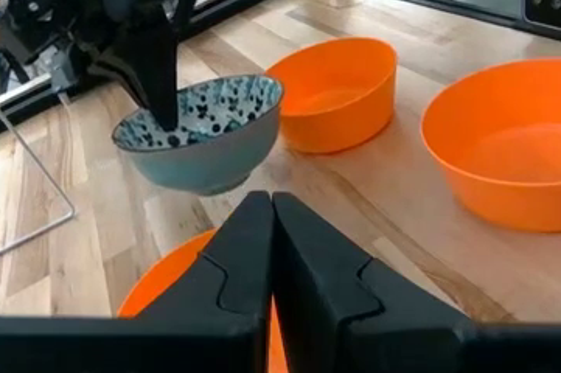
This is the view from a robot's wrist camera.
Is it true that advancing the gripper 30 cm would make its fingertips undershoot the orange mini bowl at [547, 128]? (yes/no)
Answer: no
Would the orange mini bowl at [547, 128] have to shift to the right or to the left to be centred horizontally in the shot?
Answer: left
